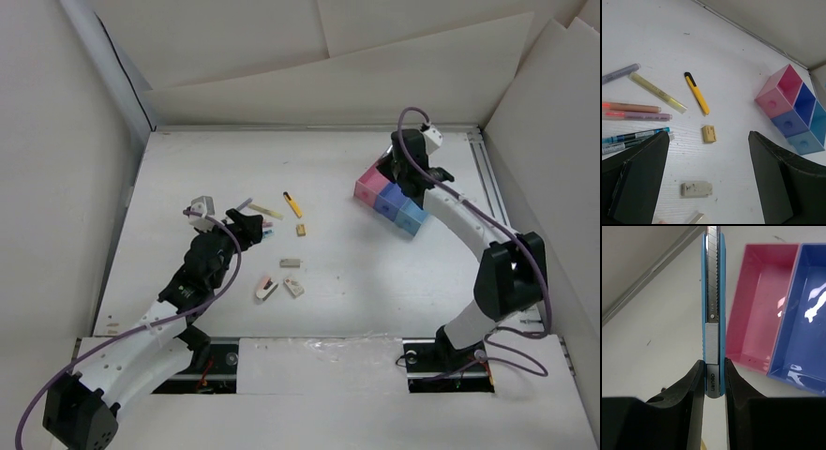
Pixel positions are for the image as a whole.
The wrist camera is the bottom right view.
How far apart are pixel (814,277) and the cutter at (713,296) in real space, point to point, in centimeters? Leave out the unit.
20.3
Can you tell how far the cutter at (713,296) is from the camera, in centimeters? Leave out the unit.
13.8
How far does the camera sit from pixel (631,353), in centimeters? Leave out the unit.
50.0
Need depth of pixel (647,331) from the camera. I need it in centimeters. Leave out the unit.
46.8
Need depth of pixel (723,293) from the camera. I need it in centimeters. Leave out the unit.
13.8
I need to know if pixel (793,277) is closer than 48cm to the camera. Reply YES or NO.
YES
